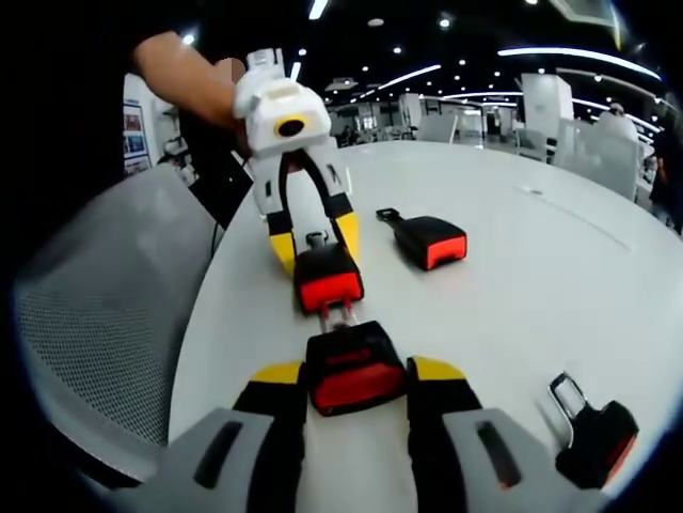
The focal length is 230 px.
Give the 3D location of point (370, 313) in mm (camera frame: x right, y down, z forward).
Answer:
(16, 39, 165)

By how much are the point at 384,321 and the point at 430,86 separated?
7.067 meters

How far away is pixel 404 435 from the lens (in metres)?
0.086

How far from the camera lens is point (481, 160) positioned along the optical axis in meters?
0.620

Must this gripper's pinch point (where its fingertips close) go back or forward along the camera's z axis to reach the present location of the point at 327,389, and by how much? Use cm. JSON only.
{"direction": "back", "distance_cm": 2.9}

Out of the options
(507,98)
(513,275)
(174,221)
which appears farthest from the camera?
(507,98)

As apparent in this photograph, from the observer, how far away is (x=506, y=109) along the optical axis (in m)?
3.539

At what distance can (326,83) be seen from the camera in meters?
4.577

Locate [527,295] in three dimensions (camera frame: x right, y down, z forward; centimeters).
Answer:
(14.8, 2.8, 14.3)

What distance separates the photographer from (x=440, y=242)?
17.9 cm

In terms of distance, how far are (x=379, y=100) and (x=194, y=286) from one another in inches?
265.39

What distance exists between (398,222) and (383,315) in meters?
0.113

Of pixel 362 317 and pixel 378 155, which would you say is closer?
pixel 362 317

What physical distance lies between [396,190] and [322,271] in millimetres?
307

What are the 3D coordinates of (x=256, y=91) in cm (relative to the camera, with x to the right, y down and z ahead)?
(-7.8, -14.3, 13.7)

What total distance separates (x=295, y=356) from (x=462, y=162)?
2.313 ft

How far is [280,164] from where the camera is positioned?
0.200 metres

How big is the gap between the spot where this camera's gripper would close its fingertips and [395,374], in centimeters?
3.3

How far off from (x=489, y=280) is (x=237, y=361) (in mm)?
214

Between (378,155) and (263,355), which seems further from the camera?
(378,155)

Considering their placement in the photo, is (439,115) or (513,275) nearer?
(513,275)

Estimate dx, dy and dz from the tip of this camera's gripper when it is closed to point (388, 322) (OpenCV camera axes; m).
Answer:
(0.024, -0.019, 0.029)

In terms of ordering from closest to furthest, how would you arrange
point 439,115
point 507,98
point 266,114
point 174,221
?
point 266,114
point 174,221
point 439,115
point 507,98

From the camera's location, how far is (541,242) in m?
0.199

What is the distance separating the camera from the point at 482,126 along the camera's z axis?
4.257 metres

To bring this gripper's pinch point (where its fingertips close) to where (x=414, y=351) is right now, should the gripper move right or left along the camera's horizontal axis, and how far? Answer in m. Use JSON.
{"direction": "right", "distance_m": 0.037}

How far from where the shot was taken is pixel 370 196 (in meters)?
0.404
